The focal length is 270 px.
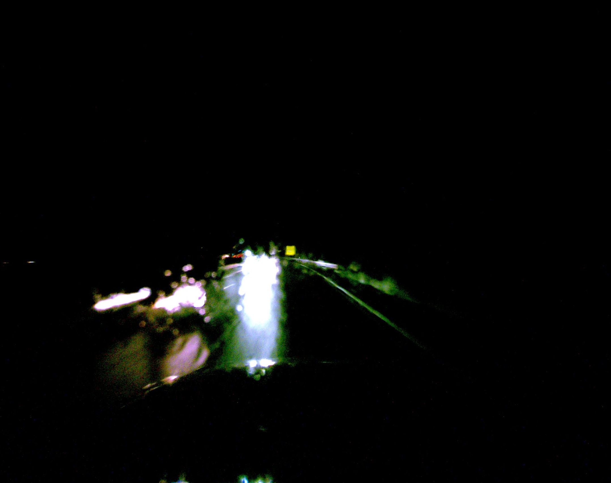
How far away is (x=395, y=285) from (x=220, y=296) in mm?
5480

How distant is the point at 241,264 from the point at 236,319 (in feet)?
237

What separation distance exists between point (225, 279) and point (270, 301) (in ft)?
5.57

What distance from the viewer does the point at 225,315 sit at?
274 inches

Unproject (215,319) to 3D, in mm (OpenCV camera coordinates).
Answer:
(-2342, 1988, 6966)

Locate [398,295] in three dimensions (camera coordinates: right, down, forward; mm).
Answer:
(2707, 1554, 8025)

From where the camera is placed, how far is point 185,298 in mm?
6883

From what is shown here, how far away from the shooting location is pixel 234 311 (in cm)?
750

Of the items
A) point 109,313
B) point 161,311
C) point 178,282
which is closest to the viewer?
point 161,311

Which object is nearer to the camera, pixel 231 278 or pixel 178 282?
pixel 178 282

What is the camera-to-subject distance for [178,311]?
678 centimetres

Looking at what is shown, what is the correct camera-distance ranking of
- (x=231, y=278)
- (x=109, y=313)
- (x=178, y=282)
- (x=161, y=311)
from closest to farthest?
(x=161, y=311) → (x=178, y=282) → (x=109, y=313) → (x=231, y=278)

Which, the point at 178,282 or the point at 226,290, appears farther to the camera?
the point at 226,290

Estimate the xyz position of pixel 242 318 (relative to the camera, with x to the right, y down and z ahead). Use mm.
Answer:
(-1601, 1946, 6894)

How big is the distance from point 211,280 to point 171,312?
1493mm

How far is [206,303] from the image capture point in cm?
719

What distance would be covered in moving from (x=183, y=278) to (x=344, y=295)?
231 inches

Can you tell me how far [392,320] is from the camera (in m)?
5.95

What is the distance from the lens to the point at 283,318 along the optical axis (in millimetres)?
6593

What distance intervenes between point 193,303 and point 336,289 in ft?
22.6

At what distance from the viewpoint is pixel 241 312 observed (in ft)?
23.6

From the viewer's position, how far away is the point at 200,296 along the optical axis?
7.02 metres
